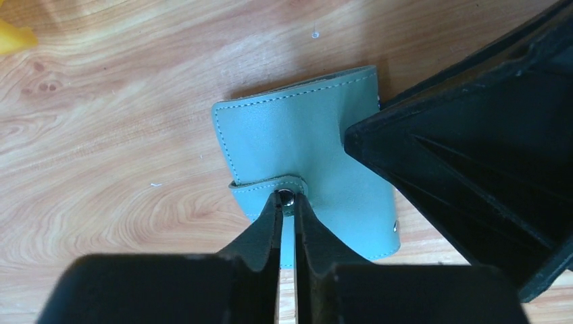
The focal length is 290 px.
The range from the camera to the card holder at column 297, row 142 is 133 mm.
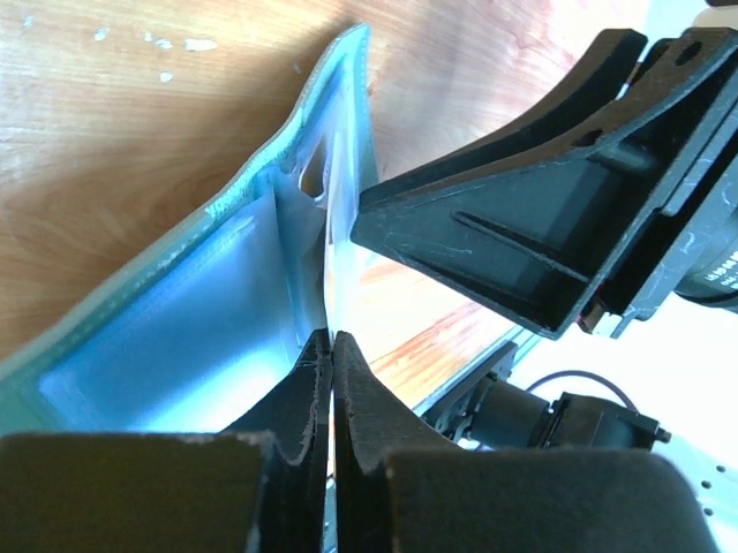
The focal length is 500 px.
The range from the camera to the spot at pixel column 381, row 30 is 185 mm.
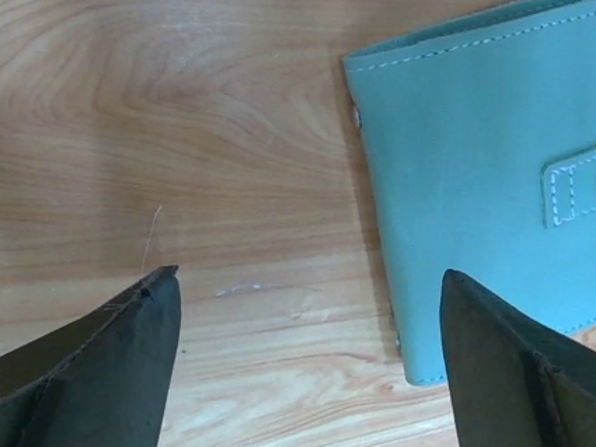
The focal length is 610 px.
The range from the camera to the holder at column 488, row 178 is 170 mm.
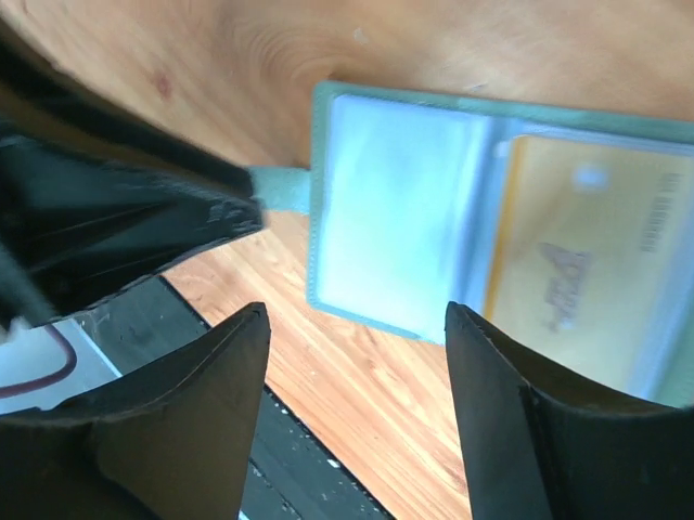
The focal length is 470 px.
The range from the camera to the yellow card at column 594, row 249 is 151 mm.
